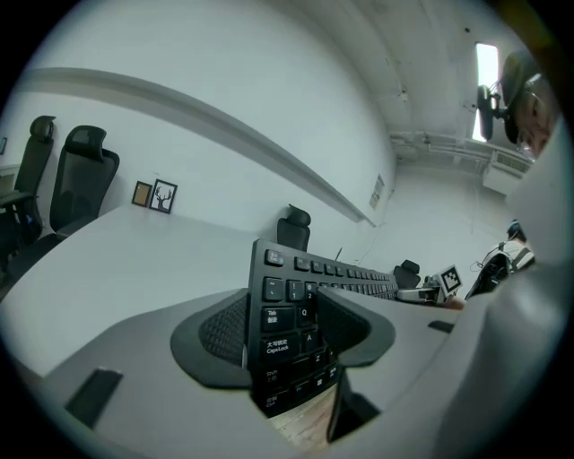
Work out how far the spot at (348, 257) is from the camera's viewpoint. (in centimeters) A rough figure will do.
Somewhere near 221 centimeters.
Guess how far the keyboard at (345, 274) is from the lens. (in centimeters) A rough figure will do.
Depth: 13 centimeters.
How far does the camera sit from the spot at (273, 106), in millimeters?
630 millimeters, roughly.
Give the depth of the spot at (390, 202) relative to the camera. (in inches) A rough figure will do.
Roughly 90 inches.
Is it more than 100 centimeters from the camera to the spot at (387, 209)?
yes
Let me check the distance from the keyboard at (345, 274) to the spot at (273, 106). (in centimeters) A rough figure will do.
Roughly 91 centimeters in a straight line.
